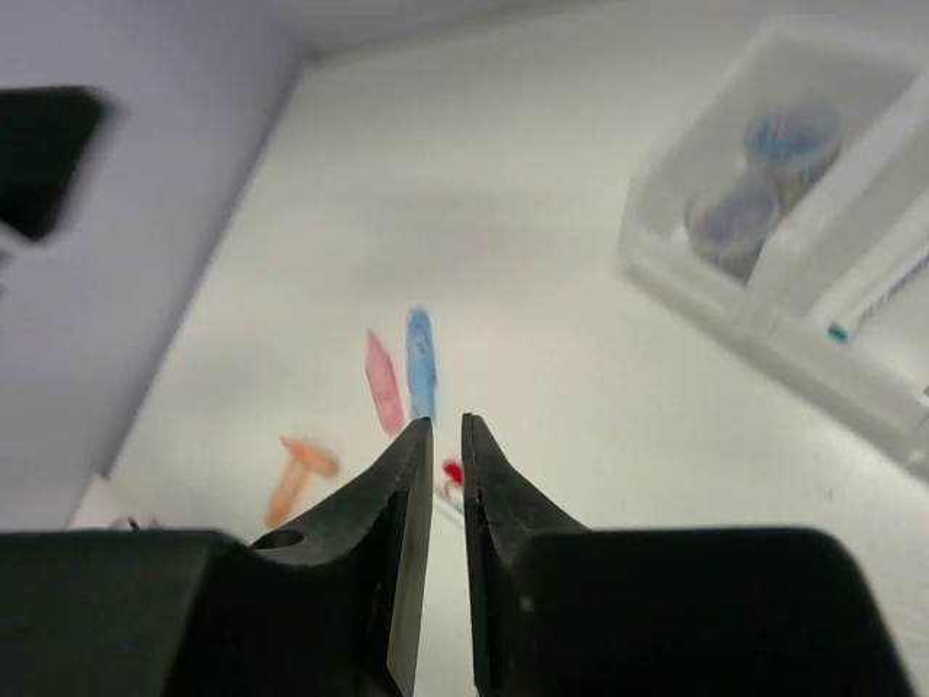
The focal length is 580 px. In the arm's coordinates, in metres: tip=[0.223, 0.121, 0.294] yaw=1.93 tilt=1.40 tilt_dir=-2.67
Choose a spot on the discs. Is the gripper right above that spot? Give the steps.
Discs: pixel (733, 221)
Going straight down, the gripper lands at: (698, 558)
Error right in the image ≈ 0.072 m
Error up in the image ≈ 0.196 m
Image right, in the arm's axes = (cos(yaw), sin(yaw)) = (cos(1.93), sin(1.93)) = (-0.352, 0.936)
Image up, in the arm's axes = (-sin(yaw), cos(yaw)) = (-0.936, -0.352)
Move = error right × image right + error up × image up = 0.072 × (-0.352, 0.936) + 0.196 × (-0.936, -0.352) = (-0.209, -0.002) m
Goal = tip + move = (0.223, 0.121) + (-0.209, -0.002) = (0.014, 0.119) m
Distance to move = √((-0.209)² + (-0.002)²) = 0.209 m
Lined up (within 0.02 m)? 0.209 ≥ 0.02, so no
